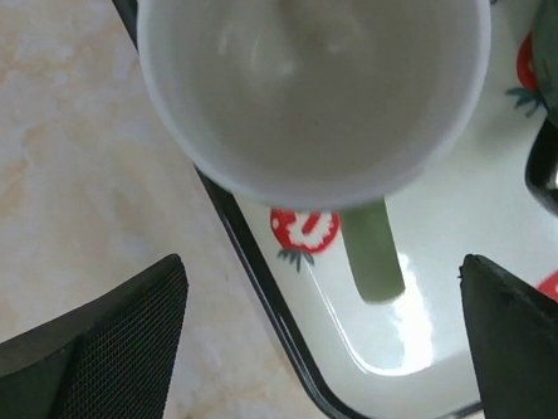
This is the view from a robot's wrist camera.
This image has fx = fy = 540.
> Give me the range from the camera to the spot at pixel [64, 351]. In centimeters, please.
8.5 cm.
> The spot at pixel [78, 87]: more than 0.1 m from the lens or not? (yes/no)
Yes.
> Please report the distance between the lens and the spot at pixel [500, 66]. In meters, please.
0.218 m.
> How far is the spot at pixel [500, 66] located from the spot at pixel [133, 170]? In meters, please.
0.162 m.
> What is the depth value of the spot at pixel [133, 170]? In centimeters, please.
24.0 cm.
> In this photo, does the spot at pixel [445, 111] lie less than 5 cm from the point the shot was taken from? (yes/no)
No.
